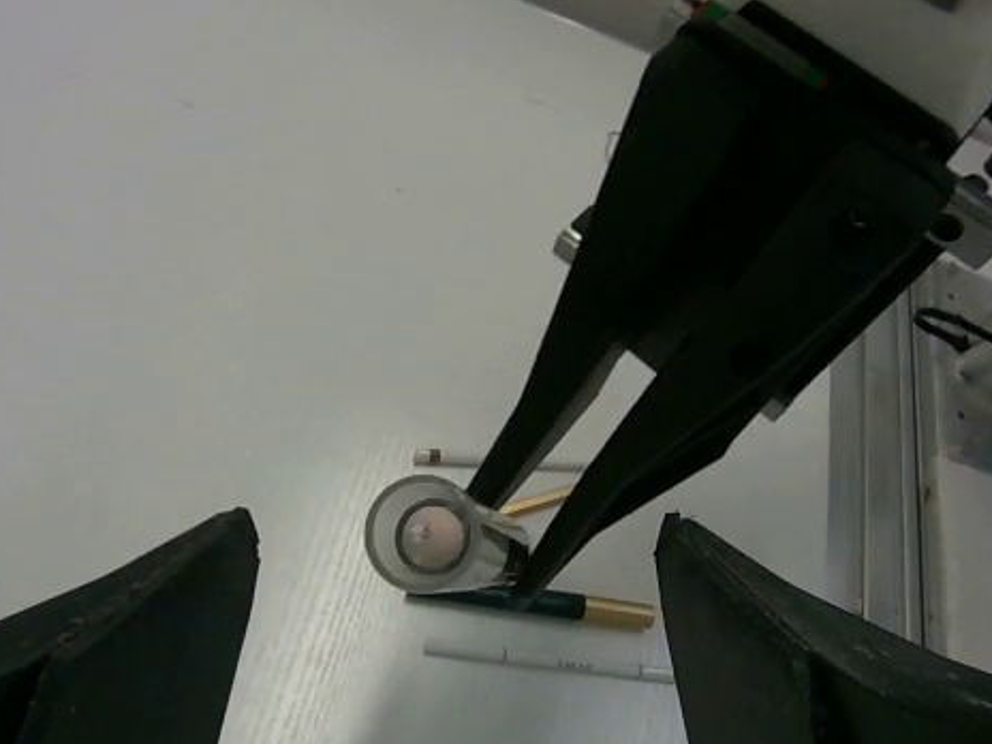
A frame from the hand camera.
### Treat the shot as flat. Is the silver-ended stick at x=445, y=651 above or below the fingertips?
below

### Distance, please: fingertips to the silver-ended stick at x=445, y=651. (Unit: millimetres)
284 mm

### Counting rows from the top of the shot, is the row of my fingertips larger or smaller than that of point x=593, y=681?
smaller

